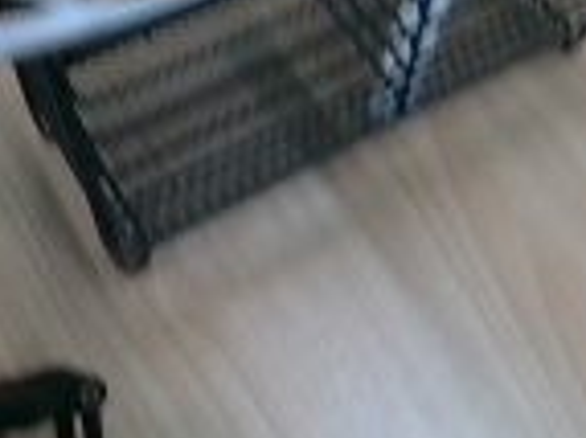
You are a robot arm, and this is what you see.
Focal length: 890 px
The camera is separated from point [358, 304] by 30 centimetres.
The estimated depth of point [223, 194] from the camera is 31 centimetres.
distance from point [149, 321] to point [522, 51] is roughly 17 centimetres
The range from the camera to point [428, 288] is 30 centimetres.
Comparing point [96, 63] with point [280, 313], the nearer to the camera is point [280, 313].
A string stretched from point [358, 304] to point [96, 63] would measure 14 centimetres.
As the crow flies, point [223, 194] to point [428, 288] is 8 centimetres.
